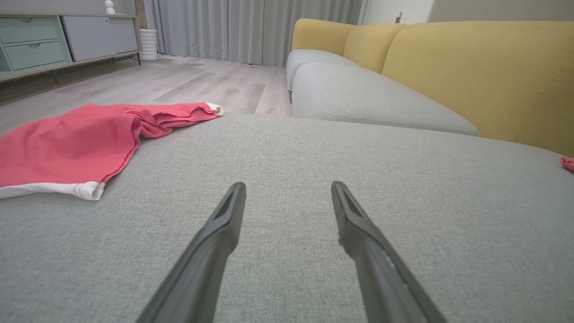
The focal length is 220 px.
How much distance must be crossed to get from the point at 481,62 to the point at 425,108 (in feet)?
0.99

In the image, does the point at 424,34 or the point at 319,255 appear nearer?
the point at 319,255

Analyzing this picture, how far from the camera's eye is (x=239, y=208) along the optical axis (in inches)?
3.50

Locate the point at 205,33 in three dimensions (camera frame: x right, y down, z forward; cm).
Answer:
(-124.7, -210.3, 328.5)

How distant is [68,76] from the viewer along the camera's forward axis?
188.6 centimetres

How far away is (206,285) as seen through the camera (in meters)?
0.06

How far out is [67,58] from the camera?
1.58 meters

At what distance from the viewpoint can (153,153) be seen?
0.28 m

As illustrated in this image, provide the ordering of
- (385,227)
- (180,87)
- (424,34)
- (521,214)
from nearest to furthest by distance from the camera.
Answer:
(385,227) < (521,214) < (424,34) < (180,87)

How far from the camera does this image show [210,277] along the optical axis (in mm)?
64

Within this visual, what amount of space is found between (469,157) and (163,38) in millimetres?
4180

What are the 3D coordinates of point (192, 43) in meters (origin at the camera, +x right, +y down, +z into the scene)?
(-1.473, -1.989, 3.348)

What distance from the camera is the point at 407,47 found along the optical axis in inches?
49.66

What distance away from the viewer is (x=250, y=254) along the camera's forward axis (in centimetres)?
17.3

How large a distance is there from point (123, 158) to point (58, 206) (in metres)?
0.08

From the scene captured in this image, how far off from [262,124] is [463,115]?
83.8 centimetres

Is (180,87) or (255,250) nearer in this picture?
(255,250)
